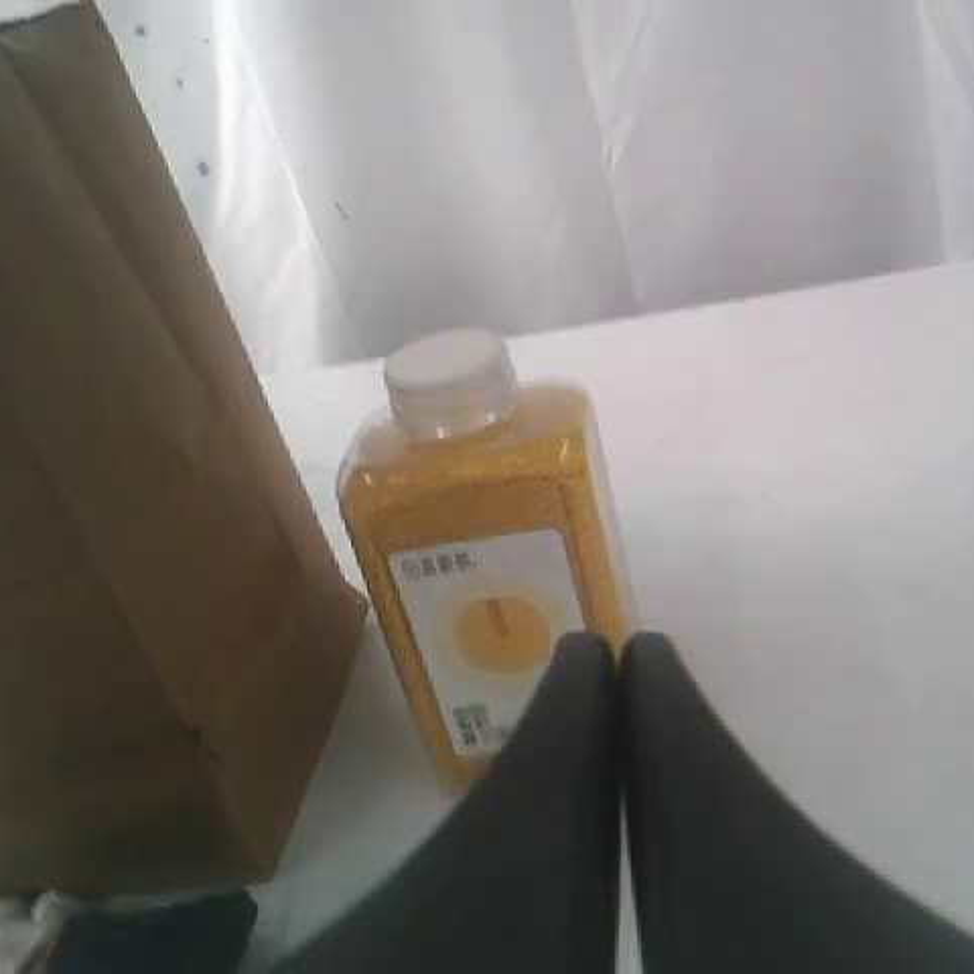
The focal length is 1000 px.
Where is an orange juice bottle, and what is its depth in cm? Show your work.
Pixel: (479, 538)
Endpoints: (371, 588), (610, 505)
Apparent span = sqrt((610 - 371)**2 + (588 - 505)**2) = 253 px
Actual span ~ 8.6 cm
Depth = focal length * actual span / apparent span = 1000 * 8.6 / 253 = 34.0 cm
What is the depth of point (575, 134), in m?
0.789
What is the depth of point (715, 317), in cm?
72.3
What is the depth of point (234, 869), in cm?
36.5
